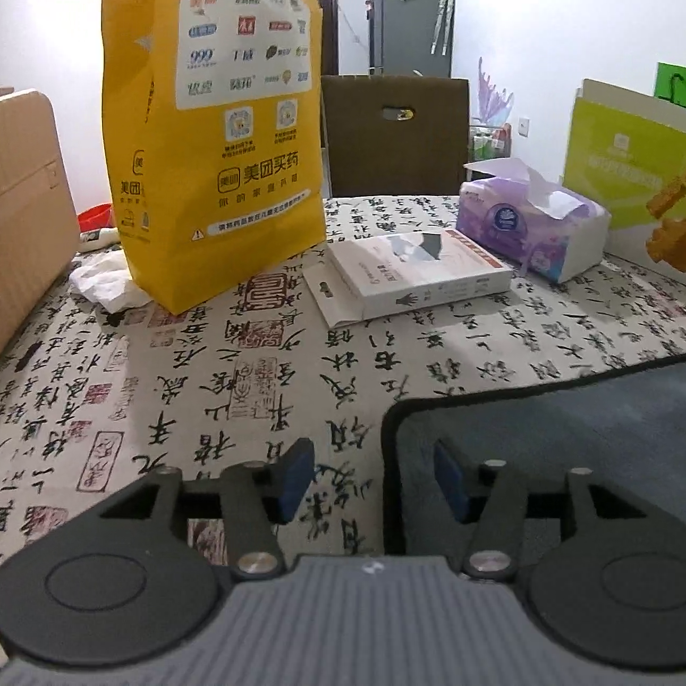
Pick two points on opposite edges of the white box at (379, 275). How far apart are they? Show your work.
Physical size ~ 15.7 cm
Endpoints: (310, 290), (488, 252)
Apparent size = sqrt((488 - 310)**2 + (290 - 252)**2) = 182 px
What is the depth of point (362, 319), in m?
0.288
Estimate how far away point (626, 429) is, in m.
0.194
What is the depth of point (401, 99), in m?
0.898
